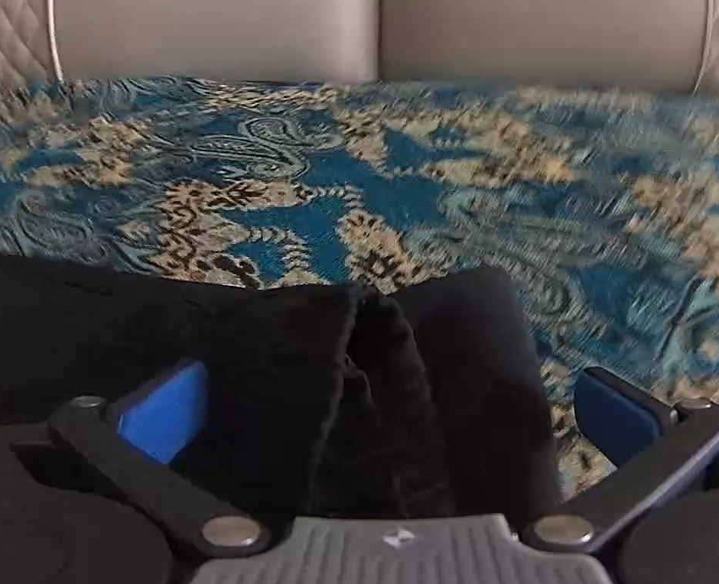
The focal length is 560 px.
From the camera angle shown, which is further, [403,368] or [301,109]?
[301,109]

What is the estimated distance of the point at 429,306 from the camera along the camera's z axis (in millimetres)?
156

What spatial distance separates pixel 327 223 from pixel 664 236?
0.152 metres

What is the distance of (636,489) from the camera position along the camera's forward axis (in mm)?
65

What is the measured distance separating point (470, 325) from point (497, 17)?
0.362 m

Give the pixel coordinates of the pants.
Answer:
(99, 322)

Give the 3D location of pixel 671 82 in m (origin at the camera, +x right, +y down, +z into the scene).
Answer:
(0.275, -0.180, 0.423)

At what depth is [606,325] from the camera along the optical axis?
0.195 m

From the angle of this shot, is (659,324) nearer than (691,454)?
No

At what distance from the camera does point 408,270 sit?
22.4 centimetres

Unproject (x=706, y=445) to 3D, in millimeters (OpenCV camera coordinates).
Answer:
(51, 25, 72)

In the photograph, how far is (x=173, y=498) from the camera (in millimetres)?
68

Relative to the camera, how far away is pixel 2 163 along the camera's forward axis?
12.63 inches

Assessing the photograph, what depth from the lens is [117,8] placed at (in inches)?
16.01

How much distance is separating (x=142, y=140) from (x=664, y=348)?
30.6 centimetres

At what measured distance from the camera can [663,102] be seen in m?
0.372

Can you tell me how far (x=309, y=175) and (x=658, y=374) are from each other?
18.7 cm
